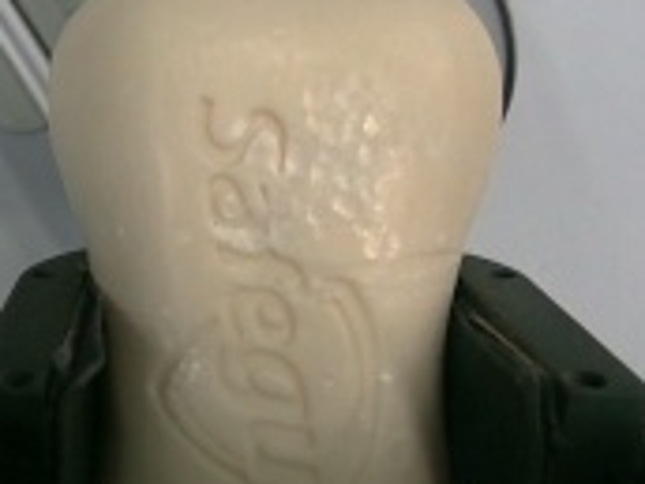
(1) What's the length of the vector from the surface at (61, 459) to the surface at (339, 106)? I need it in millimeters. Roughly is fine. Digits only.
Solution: 40
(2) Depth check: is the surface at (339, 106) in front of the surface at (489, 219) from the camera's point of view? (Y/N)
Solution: Y.
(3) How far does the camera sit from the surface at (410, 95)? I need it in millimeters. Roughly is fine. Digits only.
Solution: 76
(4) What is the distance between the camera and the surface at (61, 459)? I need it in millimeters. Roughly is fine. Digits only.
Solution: 69
